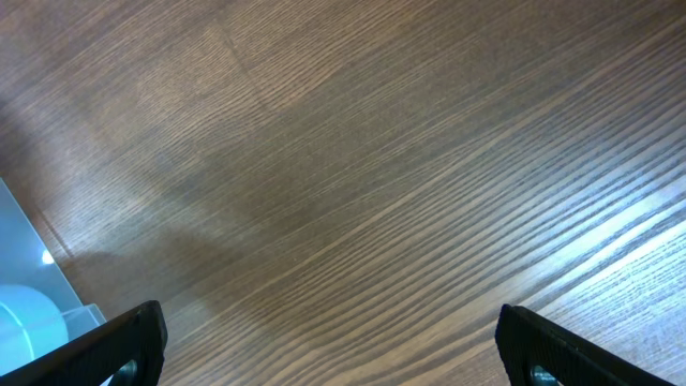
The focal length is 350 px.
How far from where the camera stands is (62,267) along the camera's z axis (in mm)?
321

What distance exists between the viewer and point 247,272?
0.309m

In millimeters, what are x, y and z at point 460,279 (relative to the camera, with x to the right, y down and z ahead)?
(103, 74, 296)

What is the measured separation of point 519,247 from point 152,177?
326 millimetres

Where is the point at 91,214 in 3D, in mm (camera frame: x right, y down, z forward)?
(-229, 21, 318)

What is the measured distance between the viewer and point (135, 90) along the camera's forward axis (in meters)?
0.311

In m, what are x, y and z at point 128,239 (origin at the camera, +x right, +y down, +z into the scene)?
(-0.194, 0.044, 0.316)

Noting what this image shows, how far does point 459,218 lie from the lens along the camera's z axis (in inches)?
11.58

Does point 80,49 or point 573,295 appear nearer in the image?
point 573,295

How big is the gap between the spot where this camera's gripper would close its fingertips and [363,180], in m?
0.210

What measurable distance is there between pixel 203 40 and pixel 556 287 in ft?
1.219

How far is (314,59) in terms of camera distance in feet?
0.979

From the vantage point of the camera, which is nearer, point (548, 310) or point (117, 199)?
point (548, 310)

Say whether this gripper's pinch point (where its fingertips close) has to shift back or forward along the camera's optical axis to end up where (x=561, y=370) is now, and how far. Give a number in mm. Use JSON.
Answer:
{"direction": "back", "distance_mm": 23}

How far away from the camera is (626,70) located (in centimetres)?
28.1

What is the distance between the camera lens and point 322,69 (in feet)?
0.979

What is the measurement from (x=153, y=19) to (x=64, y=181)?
17.0 centimetres

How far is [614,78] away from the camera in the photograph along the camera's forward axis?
28.1 centimetres

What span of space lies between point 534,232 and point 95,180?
1.280 feet

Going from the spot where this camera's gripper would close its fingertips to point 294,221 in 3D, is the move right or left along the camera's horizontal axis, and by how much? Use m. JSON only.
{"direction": "left", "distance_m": 0.040}

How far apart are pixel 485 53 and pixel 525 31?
0.122ft

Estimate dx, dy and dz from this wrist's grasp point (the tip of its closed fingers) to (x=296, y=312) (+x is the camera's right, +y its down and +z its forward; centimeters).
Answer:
(-3.8, 7.2, 21.2)

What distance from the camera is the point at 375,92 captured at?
11.64 inches

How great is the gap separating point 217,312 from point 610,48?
0.402m

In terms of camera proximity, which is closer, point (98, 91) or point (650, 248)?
point (650, 248)
